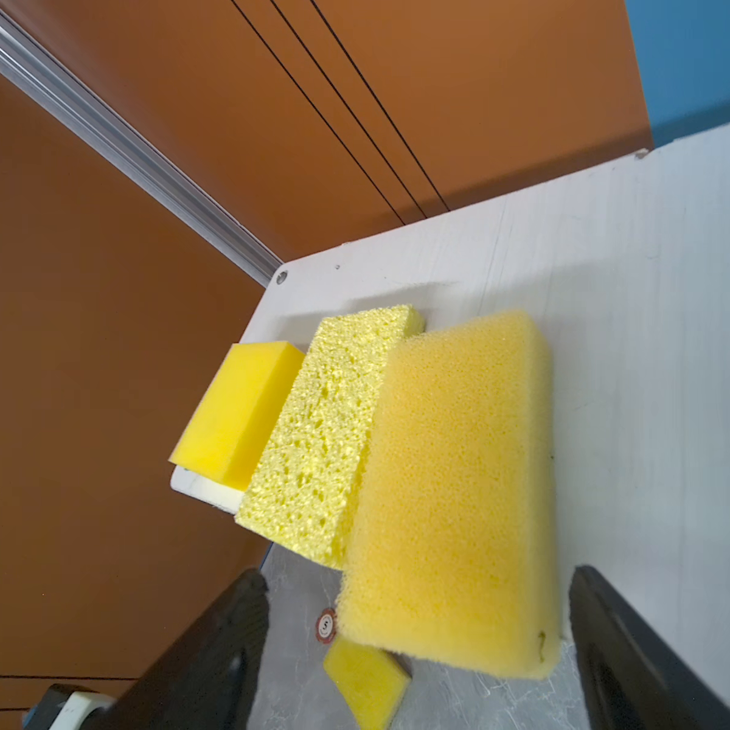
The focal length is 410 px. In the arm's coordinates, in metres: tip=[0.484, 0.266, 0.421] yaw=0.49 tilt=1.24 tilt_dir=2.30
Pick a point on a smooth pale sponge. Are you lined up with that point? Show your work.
Smooth pale sponge: pixel (449, 581)
Spot straight below the gripper: (478, 611)
Error right in the image ~ -0.009 m
Error up in the image ~ 0.008 m
Image right, in the arm's axes = (cos(yaw), sin(yaw)) = (cos(0.49), sin(0.49)) = (0.882, 0.471)
Image up, in the arm's axes = (-sin(yaw), cos(yaw)) = (-0.471, 0.882)
Move = error right * image right + error up * image up = -0.009 * (0.882, 0.471) + 0.008 * (-0.471, 0.882) = (-0.012, 0.003) m
Target = tip + move = (0.484, 0.266) + (-0.012, 0.003) = (0.472, 0.269) m
Length of the move = sqrt((-0.012)**2 + 0.003**2) = 0.012 m
Lined up (within 0.02 m)? 0.012 < 0.02, so yes
